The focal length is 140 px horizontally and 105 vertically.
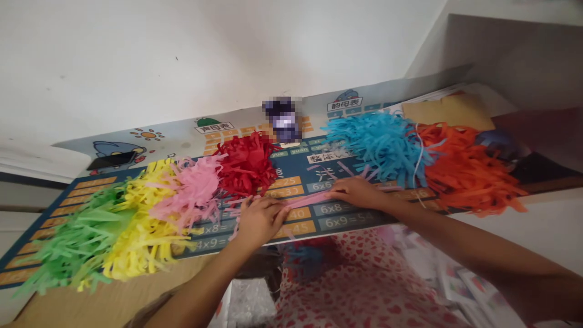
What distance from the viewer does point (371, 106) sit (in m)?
0.538

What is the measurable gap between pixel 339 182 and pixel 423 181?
0.676 ft

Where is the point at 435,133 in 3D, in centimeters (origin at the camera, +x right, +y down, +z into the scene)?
(37.0, -10.6, 37.7)

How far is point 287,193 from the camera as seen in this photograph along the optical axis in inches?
15.13

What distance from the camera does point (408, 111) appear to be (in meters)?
0.479

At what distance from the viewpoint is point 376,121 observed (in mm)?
431

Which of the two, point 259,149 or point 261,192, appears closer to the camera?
point 261,192

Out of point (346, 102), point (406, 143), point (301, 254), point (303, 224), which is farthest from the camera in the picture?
point (346, 102)

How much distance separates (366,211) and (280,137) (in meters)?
0.353

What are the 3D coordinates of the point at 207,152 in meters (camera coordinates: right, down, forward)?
(-0.318, -0.056, 0.522)

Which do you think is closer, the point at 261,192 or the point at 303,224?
the point at 303,224

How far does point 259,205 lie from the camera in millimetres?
315

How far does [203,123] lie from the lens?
19.80 inches

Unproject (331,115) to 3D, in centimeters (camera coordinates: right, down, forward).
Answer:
(14.0, -25.0, 55.3)

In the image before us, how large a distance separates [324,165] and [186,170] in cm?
41.5

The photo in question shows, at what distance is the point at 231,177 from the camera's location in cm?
38.7

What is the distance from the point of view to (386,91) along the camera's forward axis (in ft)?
1.599

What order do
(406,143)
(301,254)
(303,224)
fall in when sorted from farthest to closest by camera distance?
(301,254) > (406,143) > (303,224)

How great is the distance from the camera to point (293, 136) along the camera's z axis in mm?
464

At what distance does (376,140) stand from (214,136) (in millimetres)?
568

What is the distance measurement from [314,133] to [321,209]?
33.6cm

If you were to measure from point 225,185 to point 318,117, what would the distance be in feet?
1.457
